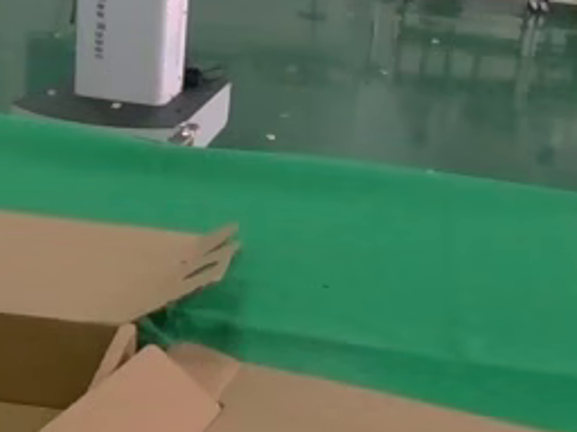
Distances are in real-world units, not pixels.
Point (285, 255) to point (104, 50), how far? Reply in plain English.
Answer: Roughly 2.05 meters.
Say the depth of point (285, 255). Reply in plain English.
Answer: 0.65 meters from the camera.
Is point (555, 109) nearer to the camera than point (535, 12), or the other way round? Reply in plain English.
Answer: Point (555, 109) is nearer.
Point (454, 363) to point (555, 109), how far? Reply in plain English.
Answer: Roughly 3.58 meters.
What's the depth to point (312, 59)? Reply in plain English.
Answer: Looks like 4.32 meters.
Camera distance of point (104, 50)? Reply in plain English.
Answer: Approximately 2.56 meters.
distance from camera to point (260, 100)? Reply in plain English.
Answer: It's roughly 3.65 meters from the lens.
